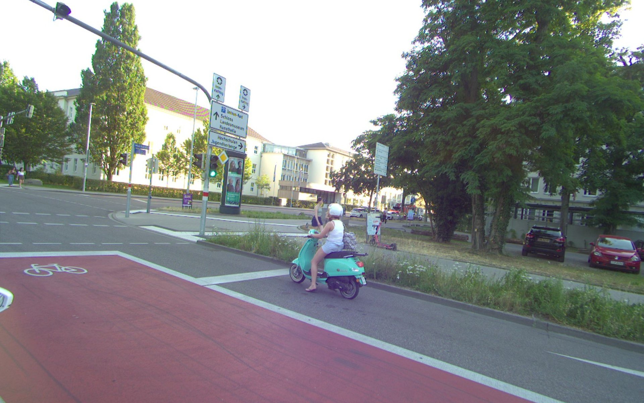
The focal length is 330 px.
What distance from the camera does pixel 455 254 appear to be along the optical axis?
13.3m

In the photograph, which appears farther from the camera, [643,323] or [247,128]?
[247,128]

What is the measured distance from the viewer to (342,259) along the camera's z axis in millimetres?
6051

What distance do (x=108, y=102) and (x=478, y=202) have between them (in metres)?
38.7

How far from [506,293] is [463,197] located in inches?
562

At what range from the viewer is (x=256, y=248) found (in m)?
9.82

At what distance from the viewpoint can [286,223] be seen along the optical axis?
2142 cm

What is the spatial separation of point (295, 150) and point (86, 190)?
49.2 metres

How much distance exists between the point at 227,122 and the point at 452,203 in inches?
559

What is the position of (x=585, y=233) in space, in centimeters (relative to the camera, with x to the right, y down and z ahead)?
(2278, 191, 2883)

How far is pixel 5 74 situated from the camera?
4049 cm

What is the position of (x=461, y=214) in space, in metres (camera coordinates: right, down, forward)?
(8.22, 0.21, 19.75)

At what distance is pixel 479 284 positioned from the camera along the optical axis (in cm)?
700

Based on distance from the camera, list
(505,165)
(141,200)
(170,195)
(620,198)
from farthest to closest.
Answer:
(170,195)
(141,200)
(620,198)
(505,165)

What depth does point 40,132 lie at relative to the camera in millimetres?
38065

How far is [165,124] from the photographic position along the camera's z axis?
5587cm

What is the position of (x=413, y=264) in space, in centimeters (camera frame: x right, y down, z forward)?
(225, 129, 824)

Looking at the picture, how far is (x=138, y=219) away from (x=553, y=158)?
18.2 metres

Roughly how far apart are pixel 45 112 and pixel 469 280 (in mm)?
47625

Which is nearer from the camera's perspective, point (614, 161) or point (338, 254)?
point (338, 254)

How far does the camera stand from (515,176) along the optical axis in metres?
14.1

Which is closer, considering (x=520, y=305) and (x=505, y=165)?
(x=520, y=305)

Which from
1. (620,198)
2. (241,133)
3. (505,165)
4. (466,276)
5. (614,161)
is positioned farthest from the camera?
(614,161)
